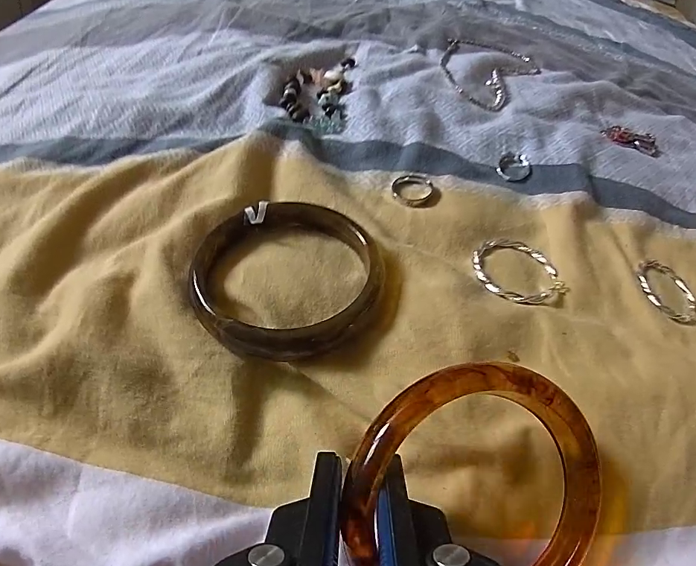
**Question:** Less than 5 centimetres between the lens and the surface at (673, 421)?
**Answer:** No

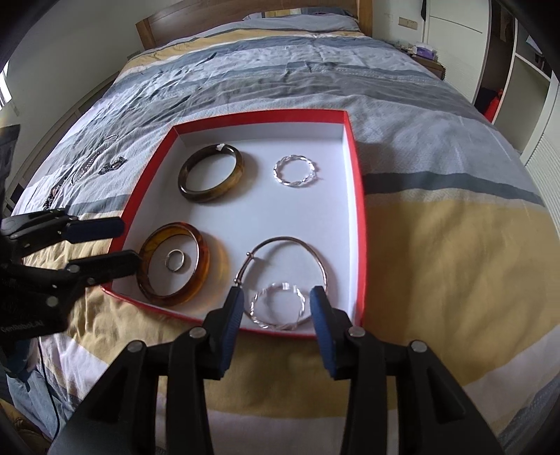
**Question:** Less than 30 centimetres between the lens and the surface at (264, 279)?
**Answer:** Yes

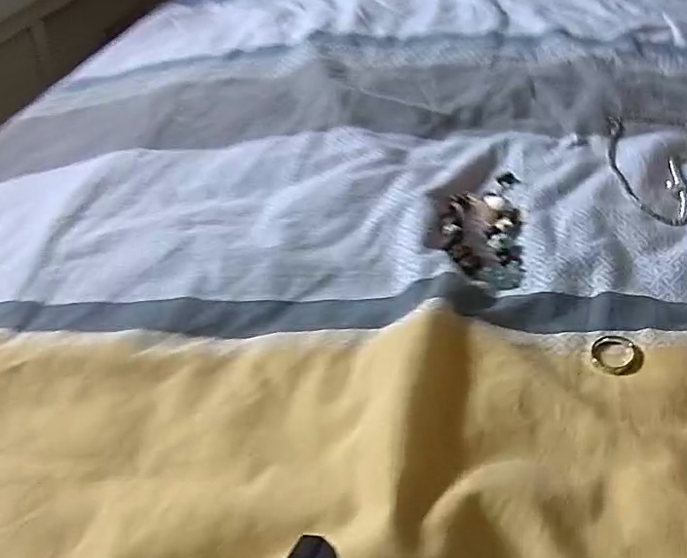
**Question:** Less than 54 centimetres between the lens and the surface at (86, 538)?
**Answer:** Yes

